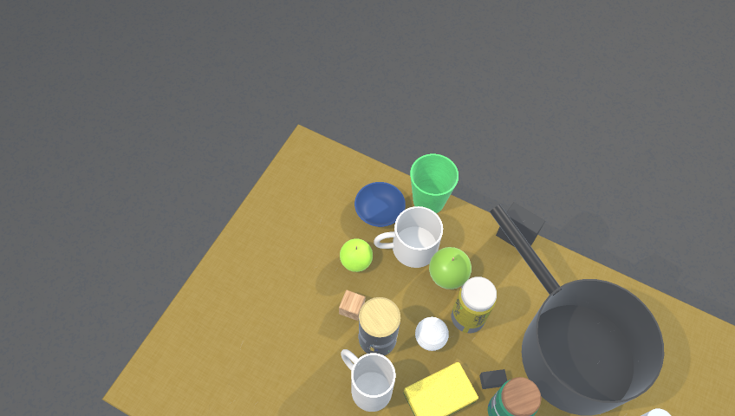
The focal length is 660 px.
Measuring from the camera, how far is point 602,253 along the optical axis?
7.401ft

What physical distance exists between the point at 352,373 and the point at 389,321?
9.8cm

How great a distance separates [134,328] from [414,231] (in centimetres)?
124.7

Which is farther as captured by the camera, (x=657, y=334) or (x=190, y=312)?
(x=190, y=312)

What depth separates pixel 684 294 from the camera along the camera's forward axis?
219.1 cm

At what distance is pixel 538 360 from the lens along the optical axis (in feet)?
3.413

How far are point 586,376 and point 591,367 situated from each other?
0.020 m

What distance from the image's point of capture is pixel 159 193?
7.662 ft

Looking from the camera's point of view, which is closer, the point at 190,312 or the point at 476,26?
the point at 190,312

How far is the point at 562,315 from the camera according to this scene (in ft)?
3.832

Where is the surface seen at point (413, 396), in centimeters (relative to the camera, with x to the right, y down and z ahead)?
(7.4, 30.7, 107.6)

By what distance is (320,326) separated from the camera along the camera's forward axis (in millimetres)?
1156

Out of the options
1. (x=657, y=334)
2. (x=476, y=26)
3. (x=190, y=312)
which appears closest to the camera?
(x=657, y=334)

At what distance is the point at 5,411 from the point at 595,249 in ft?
6.391

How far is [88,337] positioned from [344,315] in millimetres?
1270

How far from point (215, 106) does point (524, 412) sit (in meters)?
1.875

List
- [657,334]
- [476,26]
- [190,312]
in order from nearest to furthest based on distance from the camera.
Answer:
[657,334] → [190,312] → [476,26]

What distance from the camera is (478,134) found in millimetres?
2476

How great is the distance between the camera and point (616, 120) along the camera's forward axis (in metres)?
2.517

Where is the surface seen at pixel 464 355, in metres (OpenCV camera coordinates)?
(0.166, 0.254, 1.136)

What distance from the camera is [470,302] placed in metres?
1.049

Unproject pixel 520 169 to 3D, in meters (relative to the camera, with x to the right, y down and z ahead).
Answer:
(0.558, -0.141, 2.408)

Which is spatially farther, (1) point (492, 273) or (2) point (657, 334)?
(1) point (492, 273)
